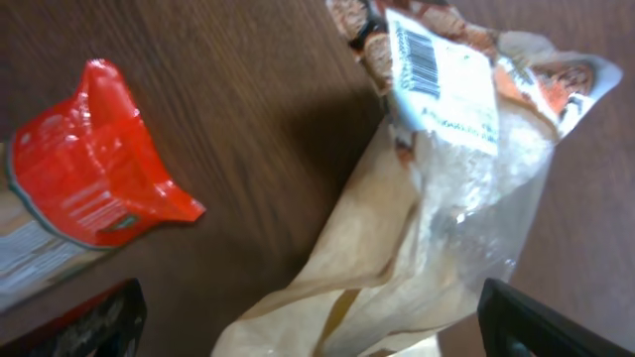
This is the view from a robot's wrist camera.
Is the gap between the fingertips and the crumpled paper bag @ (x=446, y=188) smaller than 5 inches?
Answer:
yes
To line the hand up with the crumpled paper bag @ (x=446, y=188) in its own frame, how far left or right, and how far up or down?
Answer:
right: 1.7 inches, up: 1.0 inches
